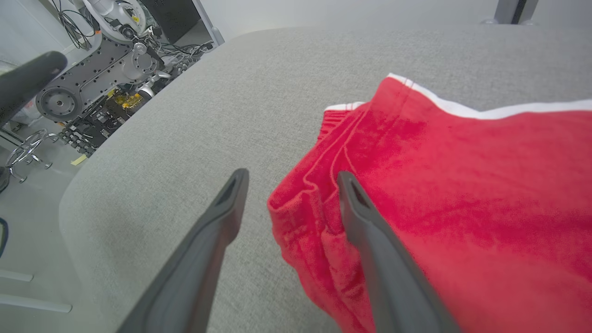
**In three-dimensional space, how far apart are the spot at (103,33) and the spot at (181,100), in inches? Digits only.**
29.3

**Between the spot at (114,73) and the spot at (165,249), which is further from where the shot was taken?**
spot at (114,73)

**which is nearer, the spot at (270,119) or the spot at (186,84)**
spot at (270,119)

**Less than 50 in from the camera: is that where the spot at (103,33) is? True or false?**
True

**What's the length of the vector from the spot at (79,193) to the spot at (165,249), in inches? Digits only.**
8.3

